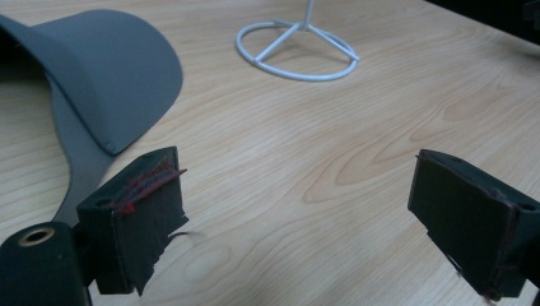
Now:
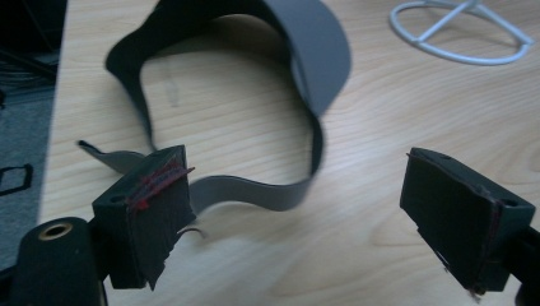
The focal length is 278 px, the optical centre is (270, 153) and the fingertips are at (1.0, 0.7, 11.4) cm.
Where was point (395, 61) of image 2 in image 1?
[230, 83]
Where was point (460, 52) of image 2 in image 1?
[296, 70]
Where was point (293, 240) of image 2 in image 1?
out of view
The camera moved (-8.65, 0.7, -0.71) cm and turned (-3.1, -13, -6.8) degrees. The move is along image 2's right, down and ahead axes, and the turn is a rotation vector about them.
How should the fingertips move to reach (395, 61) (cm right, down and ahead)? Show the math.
Match in image 1: (230, 83)
Lens distortion: small
With the camera's turn undone = (230, 83) rotated by (3.1, 13, 6.8) degrees = (303, 66)
Parallax in x = 303 - 395 = -92 px
Pixels from centre = 303 - 270 = 33 px
Depth = (focal length · move right - pixels from centre · move ahead) / parallax = (278 · (-8.65) - 33 · (-0.71)) / (-92) = (-2404.7 - (-23.43)) / (-92) = -2381.27 / (-92) = 25.9 cm
Right of the camera ≈ 11.8 cm
Down from the camera ≈ -8.6 cm
From the fingertips = (right, down, depth) - fingertips = (11.8, -8.6, 25.9) - (1.0, 0.7, 11.4) = (10.8, -9.3, 14.5) cm
Between the fingers? no
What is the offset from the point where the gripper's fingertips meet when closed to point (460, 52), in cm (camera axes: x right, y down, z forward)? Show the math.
Match in image 1: (296, 70)
Lens distortion: small
With the camera's turn undone = (296, 70) rotated by (3.1, 13, 6.8) degrees = (375, 56)
Parallax in x = 375 - 460 = -85 px
Pixels from centre = 375 - 270 = 105 px
Depth = (focal length · move right - pixels from centre · move ahead) / parallax = (278 · (-8.65) - 105 · (-0.71)) / (-85) = (-2404.7 - (-74.55)) / (-85) = -2330.15 / (-85) = 27.4 cm
Right of the camera ≈ 19.0 cm
Down from the camera ≈ -10.1 cm
From the fingertips = (right, down, depth) - fingertips = (19.0, -10.1, 27.4) - (1.0, 0.7, 11.4) = (18.0, -10.8, 16.0) cm
Between the fingers? no
